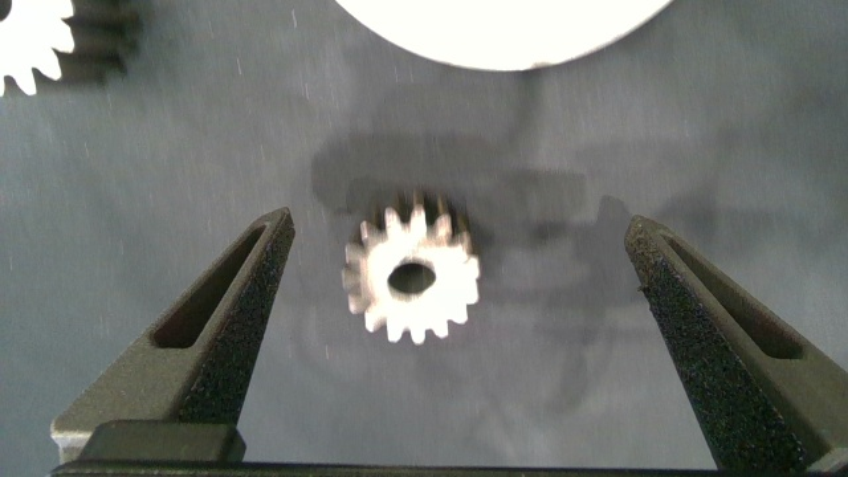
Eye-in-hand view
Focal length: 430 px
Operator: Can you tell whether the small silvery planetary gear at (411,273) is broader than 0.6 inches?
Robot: Yes
